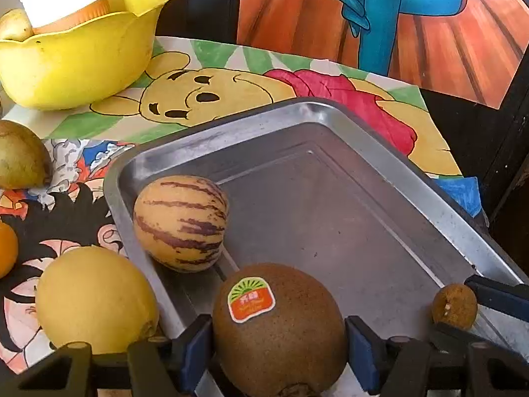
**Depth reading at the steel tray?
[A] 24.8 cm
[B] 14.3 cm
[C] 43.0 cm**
[A] 24.8 cm

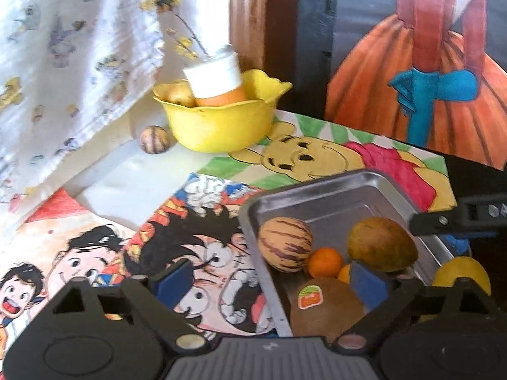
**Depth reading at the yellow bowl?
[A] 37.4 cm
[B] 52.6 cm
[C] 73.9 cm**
[A] 37.4 cm

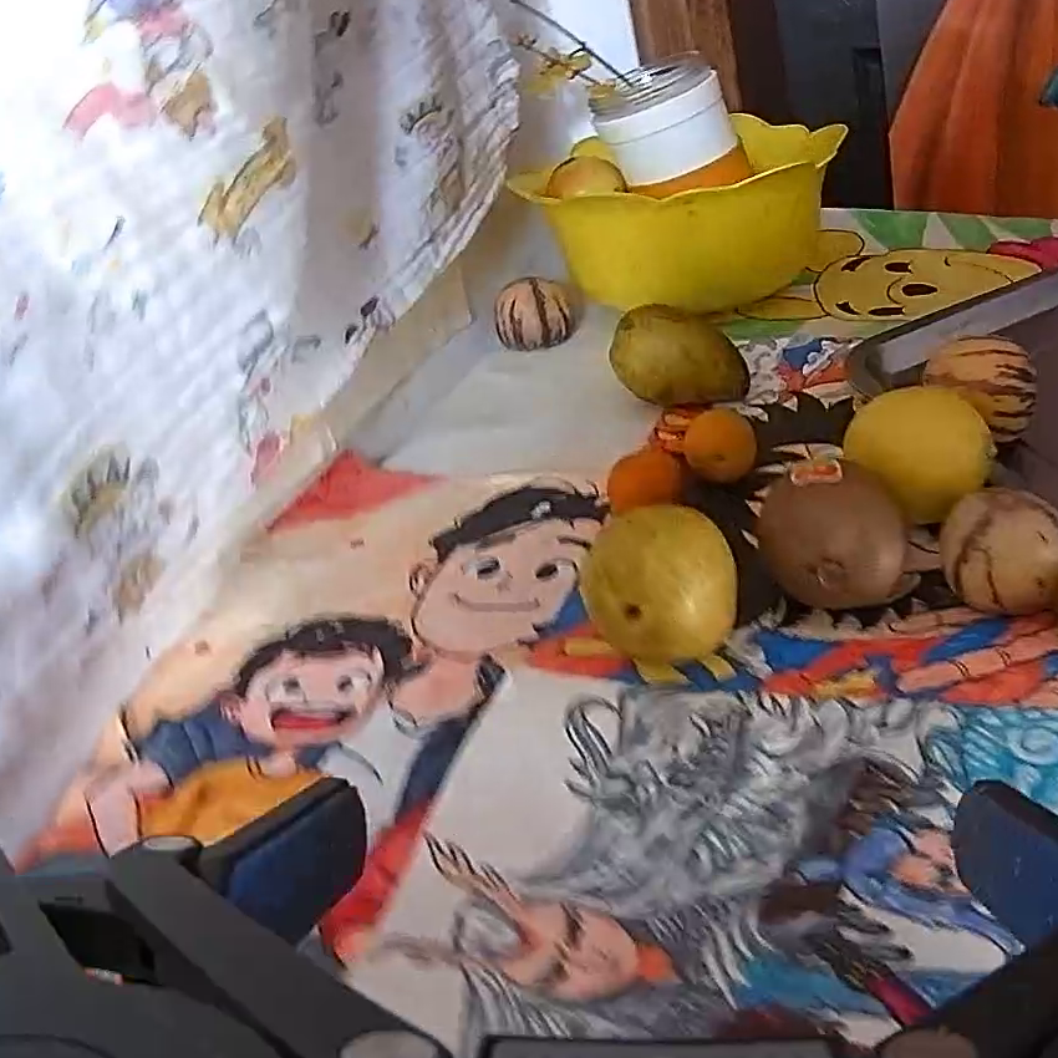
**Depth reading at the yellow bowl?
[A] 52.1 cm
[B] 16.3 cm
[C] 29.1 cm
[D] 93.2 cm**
[A] 52.1 cm

